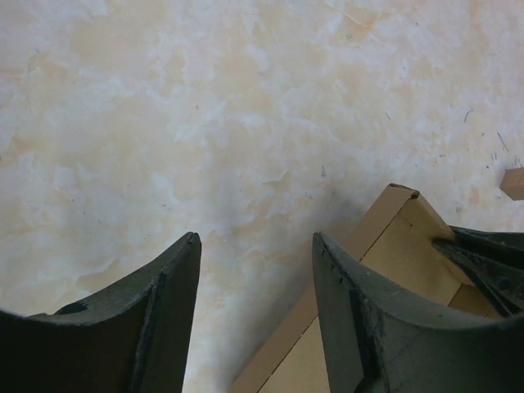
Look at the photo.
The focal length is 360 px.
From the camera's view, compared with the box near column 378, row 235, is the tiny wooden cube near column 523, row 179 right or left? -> Right
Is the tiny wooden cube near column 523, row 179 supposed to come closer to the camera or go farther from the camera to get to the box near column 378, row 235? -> Closer
